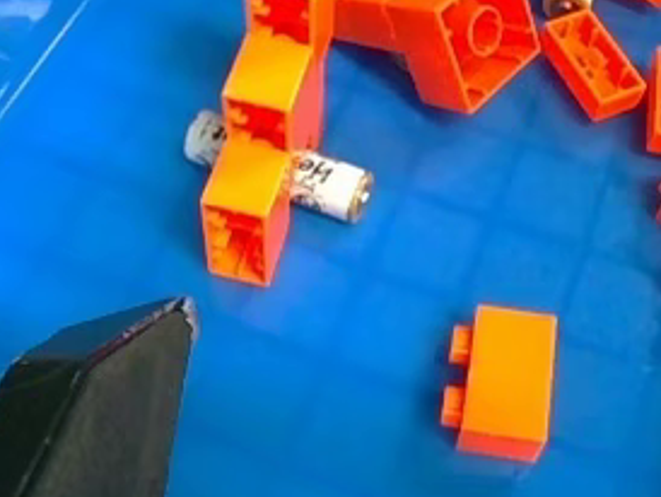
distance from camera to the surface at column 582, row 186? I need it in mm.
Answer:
241 millimetres
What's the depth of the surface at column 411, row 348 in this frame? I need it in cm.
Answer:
21.9 centimetres
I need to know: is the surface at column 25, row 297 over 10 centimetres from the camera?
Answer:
Yes
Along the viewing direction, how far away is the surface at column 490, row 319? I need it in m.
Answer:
0.207 metres
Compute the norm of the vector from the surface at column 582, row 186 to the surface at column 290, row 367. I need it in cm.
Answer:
8.9 centimetres
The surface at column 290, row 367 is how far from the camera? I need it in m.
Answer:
0.217 metres
